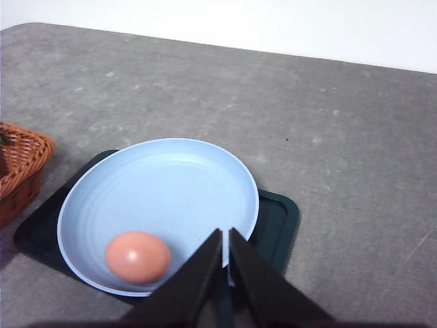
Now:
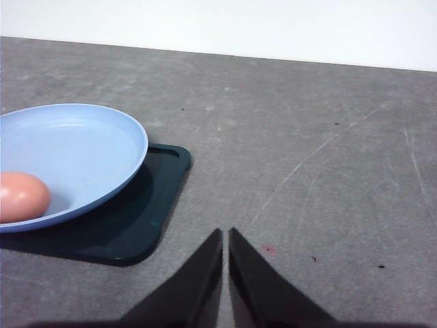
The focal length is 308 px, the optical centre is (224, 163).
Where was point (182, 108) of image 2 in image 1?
[287, 139]
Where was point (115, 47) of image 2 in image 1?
[217, 48]
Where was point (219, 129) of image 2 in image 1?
[328, 172]
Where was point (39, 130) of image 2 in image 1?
[154, 163]
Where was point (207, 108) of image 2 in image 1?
[315, 141]
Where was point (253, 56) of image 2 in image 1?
[367, 63]
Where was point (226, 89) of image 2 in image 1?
[335, 112]
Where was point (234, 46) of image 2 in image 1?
[345, 52]
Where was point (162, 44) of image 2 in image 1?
[265, 46]
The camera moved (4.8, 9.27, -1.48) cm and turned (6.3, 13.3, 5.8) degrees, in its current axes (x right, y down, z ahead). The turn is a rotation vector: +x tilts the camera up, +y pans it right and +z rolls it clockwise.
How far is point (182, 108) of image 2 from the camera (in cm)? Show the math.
Same point in image 1: (287, 139)
Lens distortion: small
Corrected for the turn = (287, 139) rotated by (-6.3, -13.3, -5.8) degrees = (214, 171)
Disparity in y = 171 - 108 = 63 px
Pixels from centre = 171 - 163 = 8 px
Depth = (focal length * move down - pixels from centre * move ahead) / disparity = (308 * 9.27 - 8 * (-1.48)) / 63 = (2855.16 - (-11.84)) / 63 = 2867 / 63 = 45.5 cm
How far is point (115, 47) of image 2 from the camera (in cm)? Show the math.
Same point in image 1: (217, 48)
Lens distortion: small
Corrected for the turn = (217, 48) rotated by (-6.3, -13.3, -5.8) degrees = (135, 87)
Disparity in y = 87 - 47 = 40 px
Pixels from centre = 87 - 163 = -76 px
Depth = (focal length * move down - pixels from centre * move ahead) / disparity = (308 * 9.27 - (-76) * (-1.48)) / 40 = (2855.16 - 112.48) / 40 = 2742.68 / 40 = 68.6 cm
